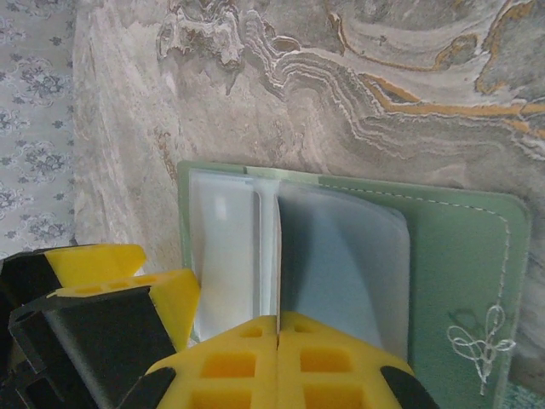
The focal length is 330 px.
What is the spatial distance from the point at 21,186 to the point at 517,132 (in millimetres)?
609

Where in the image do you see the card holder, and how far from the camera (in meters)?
(451, 256), 0.084 meters

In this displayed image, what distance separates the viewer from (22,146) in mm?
482

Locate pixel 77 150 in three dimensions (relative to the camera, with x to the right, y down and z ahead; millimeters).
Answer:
(-269, -75, 453)

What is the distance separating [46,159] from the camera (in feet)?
1.663

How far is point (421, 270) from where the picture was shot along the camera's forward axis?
9.0 centimetres

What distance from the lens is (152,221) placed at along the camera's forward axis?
0.248 m

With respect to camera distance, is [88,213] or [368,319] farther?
[88,213]

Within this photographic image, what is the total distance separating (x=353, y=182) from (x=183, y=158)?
0.411 ft

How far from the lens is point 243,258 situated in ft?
0.497

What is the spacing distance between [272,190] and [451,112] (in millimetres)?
70

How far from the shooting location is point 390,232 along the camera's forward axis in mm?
94

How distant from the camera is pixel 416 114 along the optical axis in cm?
8.9

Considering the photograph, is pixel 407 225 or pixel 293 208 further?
pixel 293 208

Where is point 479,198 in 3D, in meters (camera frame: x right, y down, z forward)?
(0.049, -0.001, 0.078)

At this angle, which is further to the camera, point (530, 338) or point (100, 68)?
point (100, 68)

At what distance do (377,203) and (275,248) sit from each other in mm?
49

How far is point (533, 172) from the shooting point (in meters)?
0.070
